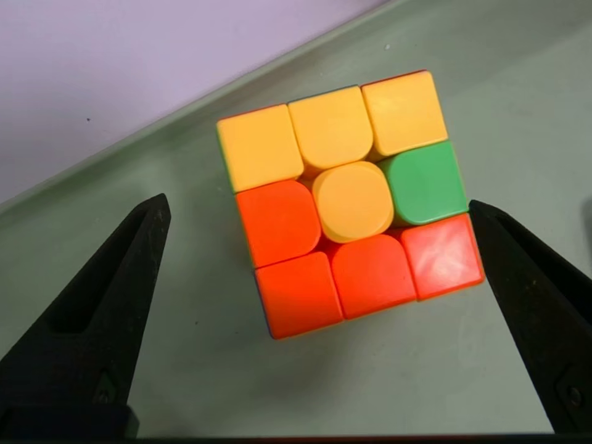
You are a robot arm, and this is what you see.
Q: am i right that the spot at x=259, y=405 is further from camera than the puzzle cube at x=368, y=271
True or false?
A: true
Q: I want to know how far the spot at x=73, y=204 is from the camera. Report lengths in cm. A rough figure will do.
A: about 15 centimetres
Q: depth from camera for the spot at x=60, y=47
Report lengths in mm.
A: about 156 millimetres
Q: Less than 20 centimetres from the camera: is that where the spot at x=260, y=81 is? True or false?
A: true
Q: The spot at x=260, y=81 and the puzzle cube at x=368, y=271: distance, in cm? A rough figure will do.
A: about 9 centimetres
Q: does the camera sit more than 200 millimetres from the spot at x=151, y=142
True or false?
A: false
